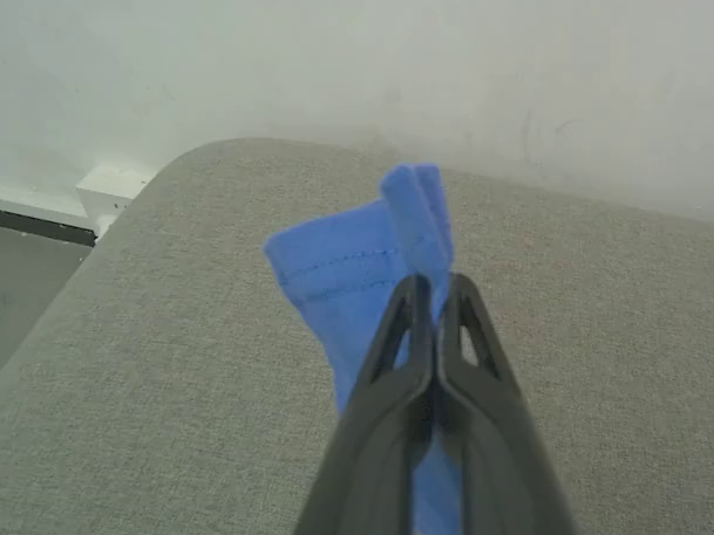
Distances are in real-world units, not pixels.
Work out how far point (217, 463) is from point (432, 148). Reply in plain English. It's about 16.5 inches.
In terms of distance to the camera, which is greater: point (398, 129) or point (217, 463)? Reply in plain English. My answer is point (398, 129).
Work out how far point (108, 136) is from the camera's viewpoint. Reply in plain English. Roughly 30.8 inches from the viewpoint.
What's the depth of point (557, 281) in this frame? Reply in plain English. Maybe 16.2 inches.
